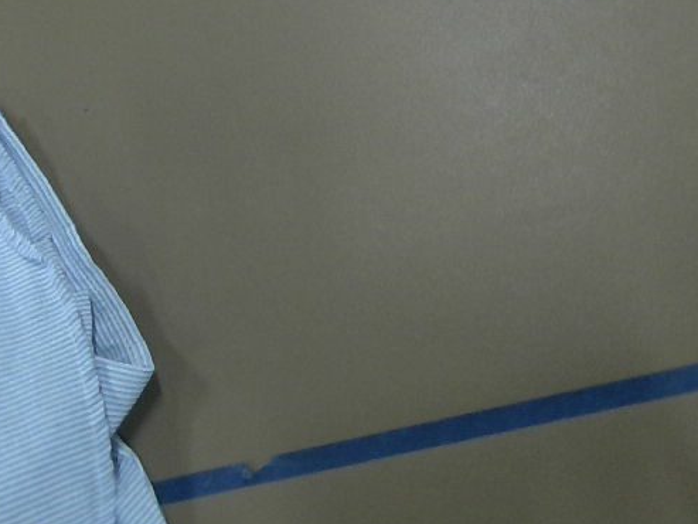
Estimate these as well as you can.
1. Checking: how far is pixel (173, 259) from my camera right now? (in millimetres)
298 mm
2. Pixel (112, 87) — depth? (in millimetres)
325 mm
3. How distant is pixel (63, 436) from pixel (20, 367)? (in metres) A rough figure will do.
0.04 m
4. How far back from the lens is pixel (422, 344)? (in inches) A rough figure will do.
11 in
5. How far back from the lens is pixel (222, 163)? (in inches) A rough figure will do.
12 in
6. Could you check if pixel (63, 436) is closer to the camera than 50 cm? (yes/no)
Yes
